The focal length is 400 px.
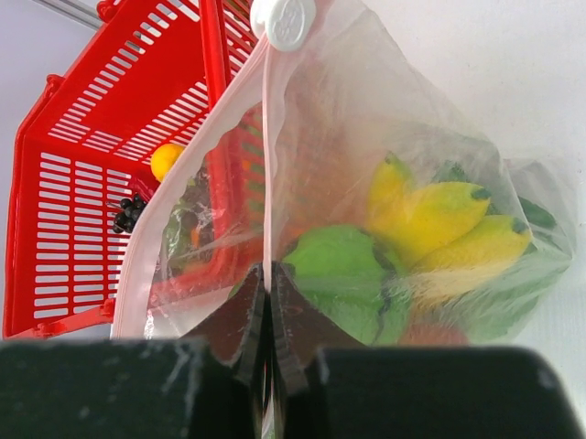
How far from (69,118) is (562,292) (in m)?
0.591

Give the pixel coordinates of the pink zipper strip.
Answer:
(265,155)

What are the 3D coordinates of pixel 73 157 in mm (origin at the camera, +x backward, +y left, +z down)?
(-582, 334, -94)

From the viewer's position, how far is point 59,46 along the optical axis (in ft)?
2.531

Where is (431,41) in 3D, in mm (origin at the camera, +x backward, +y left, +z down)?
(-411, -141, -182)

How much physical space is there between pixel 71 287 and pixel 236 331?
54.8cm

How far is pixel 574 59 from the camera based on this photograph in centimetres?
33.1

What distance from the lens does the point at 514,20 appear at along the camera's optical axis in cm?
36.4

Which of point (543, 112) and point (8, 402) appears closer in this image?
point (8, 402)

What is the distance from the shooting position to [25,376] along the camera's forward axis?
0.030 metres

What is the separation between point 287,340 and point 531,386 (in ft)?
0.167

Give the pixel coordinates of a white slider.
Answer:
(289, 20)

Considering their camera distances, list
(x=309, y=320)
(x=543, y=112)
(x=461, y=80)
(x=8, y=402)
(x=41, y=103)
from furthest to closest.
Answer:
(x=41, y=103), (x=461, y=80), (x=543, y=112), (x=309, y=320), (x=8, y=402)

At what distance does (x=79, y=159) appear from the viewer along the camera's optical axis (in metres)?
0.588

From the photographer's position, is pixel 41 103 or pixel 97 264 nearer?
pixel 41 103

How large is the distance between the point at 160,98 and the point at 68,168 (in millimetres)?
199

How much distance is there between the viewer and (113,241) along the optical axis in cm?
60.4

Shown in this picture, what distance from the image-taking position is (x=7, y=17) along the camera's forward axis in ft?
2.306

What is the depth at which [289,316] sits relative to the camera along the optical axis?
0.091 metres
